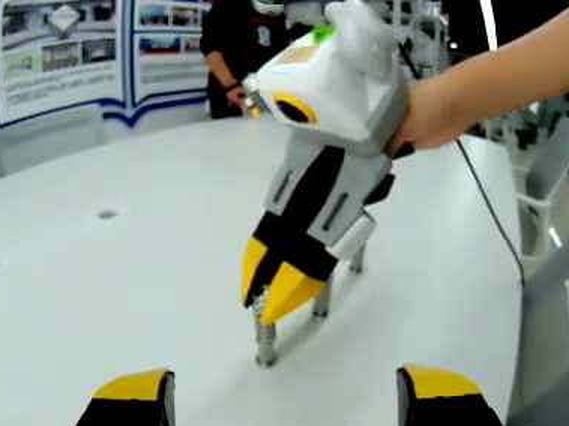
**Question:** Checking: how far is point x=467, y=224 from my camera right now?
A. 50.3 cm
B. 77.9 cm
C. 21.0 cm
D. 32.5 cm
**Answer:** A

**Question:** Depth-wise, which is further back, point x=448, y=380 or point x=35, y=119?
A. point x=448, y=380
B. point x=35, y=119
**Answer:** B

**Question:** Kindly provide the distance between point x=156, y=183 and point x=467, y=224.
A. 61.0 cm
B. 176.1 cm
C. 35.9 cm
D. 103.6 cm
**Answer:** A

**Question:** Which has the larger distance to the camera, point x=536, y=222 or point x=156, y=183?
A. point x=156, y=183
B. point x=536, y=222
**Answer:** B

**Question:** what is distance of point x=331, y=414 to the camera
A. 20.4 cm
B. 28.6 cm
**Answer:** A

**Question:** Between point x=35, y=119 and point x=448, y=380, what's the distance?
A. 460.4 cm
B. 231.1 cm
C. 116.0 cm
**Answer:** C

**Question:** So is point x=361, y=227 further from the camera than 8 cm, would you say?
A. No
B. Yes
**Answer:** B

